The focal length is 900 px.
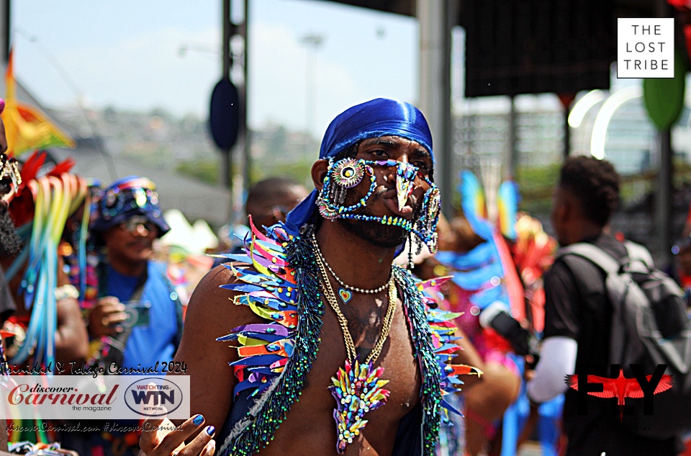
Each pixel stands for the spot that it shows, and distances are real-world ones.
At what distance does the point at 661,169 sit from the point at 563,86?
2.38m

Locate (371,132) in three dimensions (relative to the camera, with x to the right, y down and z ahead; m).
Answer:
(0.08, -0.29, 2.69)

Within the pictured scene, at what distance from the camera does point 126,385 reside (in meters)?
2.81

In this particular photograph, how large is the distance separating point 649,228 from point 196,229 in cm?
733

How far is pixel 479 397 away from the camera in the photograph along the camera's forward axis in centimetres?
612

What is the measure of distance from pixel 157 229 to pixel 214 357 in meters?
2.57

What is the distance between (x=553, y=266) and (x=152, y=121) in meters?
72.0

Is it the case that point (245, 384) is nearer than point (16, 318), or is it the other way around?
point (245, 384)

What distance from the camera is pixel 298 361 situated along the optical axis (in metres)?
2.60

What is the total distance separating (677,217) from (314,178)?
10859mm

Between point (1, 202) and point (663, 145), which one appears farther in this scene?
point (663, 145)

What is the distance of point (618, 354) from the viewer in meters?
3.96

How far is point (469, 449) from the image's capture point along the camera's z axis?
629 cm

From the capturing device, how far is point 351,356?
2686 millimetres

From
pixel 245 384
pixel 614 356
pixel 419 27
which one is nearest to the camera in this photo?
pixel 245 384

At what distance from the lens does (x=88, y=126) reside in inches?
387

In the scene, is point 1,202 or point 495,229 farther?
point 495,229

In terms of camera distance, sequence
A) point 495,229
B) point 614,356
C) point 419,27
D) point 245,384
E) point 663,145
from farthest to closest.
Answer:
point 663,145 → point 419,27 → point 495,229 → point 614,356 → point 245,384

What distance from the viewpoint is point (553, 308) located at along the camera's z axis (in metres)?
4.11

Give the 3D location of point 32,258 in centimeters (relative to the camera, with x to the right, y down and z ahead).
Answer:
(-145, 14, 418)

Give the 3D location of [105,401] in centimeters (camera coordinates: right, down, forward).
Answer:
(-78, 56, 291)

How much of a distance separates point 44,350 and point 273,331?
1.85 m

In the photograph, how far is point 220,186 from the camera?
41.0 ft
